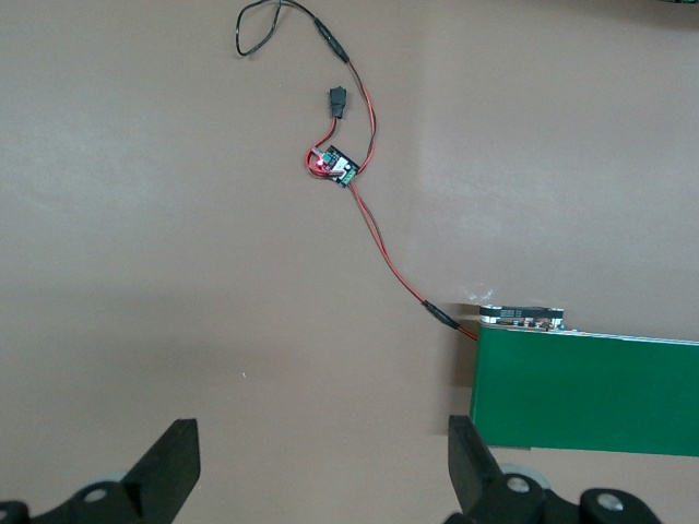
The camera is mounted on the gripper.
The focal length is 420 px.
claw tip to the small circuit board @ (343, 169) distance:
43.5 cm.
